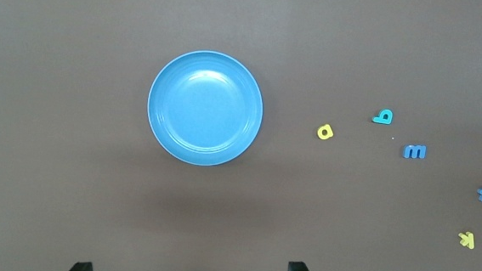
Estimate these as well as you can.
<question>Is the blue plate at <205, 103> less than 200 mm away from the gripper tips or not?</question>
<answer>no</answer>
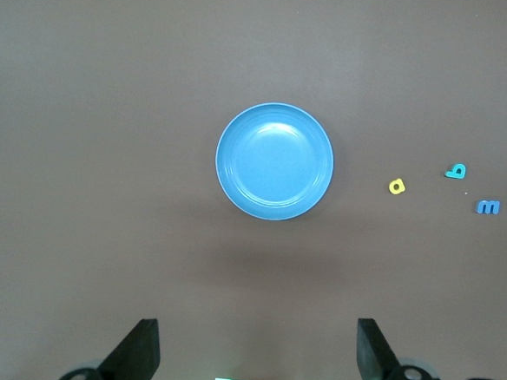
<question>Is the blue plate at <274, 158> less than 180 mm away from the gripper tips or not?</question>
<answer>no</answer>
